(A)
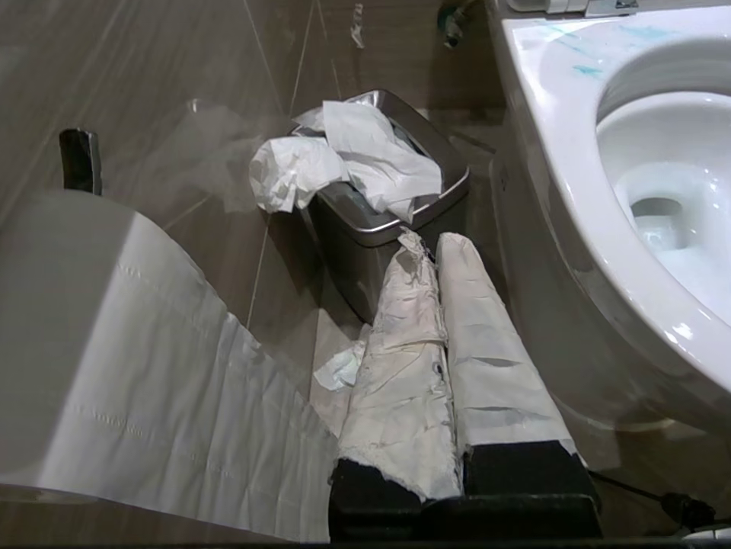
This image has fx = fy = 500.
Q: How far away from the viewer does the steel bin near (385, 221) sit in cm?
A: 57.0 centimetres from the camera.
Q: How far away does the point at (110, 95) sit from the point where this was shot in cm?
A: Close to 31.9 centimetres.
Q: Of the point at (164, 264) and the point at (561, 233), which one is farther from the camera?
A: The point at (561, 233), by depth.
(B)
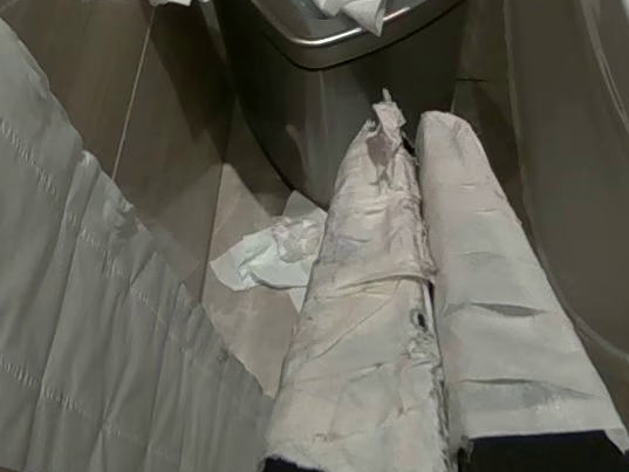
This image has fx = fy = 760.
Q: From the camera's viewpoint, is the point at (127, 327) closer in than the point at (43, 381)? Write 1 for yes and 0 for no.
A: 0
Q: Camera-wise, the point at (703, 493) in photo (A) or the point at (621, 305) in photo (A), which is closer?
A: The point at (621, 305) in photo (A) is nearer the lens.
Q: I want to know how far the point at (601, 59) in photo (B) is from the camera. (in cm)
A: It's 44.3 centimetres away.
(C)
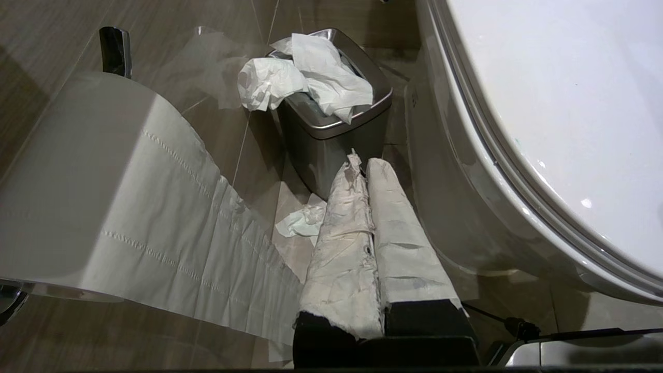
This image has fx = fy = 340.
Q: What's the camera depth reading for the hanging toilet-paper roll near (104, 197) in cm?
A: Looks like 14.7 centimetres.
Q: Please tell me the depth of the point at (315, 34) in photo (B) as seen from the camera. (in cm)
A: I'd say 54.4 centimetres.
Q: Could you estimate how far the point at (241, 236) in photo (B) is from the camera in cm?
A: Maybe 81.4 centimetres.
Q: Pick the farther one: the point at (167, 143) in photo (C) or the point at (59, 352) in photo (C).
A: The point at (59, 352) in photo (C) lies farther out.
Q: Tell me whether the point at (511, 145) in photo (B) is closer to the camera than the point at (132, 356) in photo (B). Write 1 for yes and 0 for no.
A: 0
